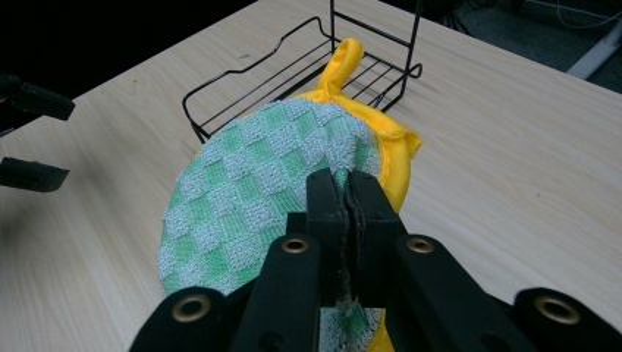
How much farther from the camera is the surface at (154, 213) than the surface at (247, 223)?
18 centimeters.
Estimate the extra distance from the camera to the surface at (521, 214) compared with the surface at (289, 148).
12 centimeters.
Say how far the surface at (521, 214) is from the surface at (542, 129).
11 centimeters.
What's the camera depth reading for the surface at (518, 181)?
28 centimeters.
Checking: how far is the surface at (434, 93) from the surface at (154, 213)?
32 centimeters.
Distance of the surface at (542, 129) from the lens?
31 centimeters.
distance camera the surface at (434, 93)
36 centimeters.
